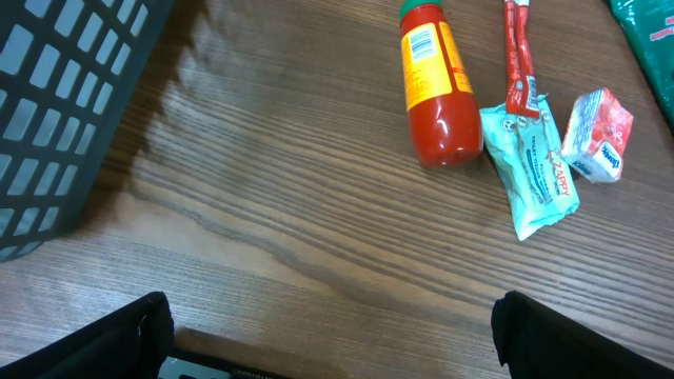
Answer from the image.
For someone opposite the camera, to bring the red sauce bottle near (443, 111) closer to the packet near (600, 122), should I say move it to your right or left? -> left
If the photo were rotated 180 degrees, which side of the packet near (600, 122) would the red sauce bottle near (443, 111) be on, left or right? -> right
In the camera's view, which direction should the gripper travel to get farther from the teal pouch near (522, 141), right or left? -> left
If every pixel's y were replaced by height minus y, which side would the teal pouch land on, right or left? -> right
